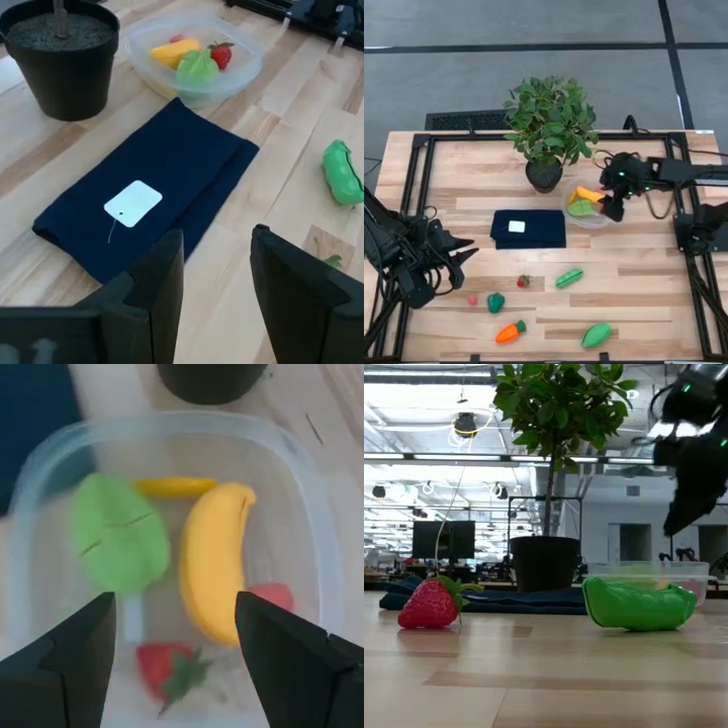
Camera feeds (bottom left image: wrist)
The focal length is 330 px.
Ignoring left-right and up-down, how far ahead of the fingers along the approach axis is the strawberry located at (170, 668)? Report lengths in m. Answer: 0.043
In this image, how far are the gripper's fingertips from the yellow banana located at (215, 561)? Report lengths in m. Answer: 0.078
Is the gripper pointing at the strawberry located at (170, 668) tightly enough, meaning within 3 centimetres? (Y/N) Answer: N.
